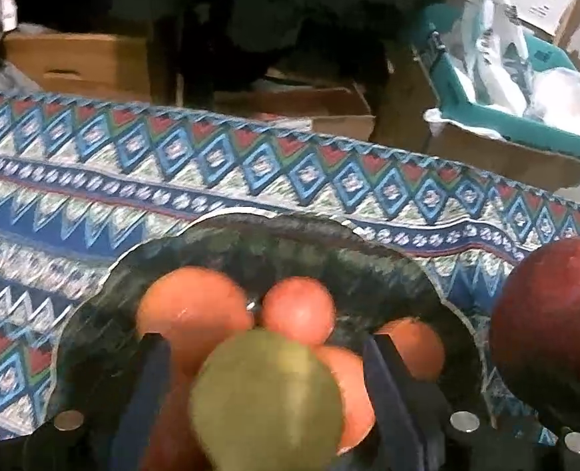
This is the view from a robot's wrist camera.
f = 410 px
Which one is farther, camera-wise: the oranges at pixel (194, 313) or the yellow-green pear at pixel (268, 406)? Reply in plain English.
the oranges

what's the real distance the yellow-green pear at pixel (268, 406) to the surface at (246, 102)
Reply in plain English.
It's about 65.1 centimetres.

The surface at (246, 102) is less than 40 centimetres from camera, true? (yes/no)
no

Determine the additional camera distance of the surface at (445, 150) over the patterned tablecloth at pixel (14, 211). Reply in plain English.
The surface at (445, 150) sits 26.8 centimetres further back.

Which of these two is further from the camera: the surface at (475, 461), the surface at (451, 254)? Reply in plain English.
The surface at (451, 254) is deeper.

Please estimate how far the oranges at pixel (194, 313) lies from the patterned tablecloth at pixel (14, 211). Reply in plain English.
Looks like 18.6 centimetres.

